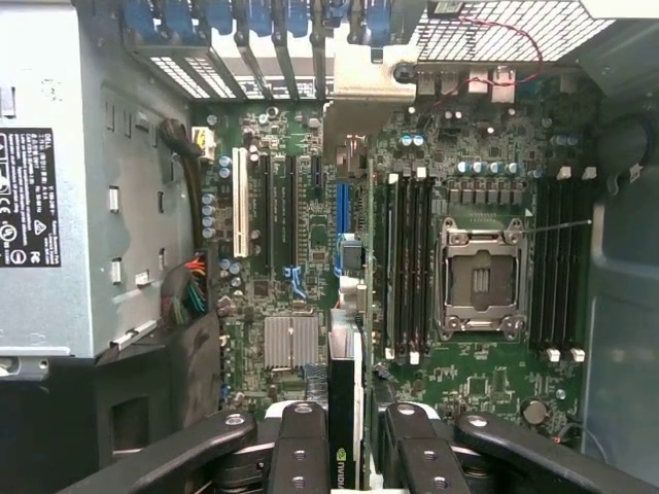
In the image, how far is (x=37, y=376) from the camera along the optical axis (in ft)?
0.634

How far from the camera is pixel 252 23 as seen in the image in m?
0.204

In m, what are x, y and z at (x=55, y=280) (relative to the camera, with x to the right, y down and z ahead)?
(-0.130, 0.014, 0.190)

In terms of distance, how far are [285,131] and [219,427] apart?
27.1 centimetres

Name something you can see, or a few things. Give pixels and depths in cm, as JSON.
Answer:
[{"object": "motherboard", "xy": [289, 124], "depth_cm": 32.7}, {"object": "gpu", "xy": [345, 413], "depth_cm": 12.0}, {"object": "processor socket", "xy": [479, 279], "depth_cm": 33.5}]

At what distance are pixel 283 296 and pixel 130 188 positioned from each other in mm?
151

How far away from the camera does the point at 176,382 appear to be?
9.35 inches

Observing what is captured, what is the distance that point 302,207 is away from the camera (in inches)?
13.09

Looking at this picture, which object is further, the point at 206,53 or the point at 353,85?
the point at 206,53

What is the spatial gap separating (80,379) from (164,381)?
0.044 m

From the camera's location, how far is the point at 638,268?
0.285 m

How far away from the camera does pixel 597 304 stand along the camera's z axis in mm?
327

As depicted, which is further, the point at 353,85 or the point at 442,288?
the point at 442,288

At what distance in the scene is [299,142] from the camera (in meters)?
0.328

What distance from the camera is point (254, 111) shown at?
32.6 centimetres

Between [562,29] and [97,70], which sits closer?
[97,70]

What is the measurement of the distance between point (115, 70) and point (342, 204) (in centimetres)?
17.9

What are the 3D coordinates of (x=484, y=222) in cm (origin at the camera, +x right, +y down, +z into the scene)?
(12.8, -2.4, 33.3)
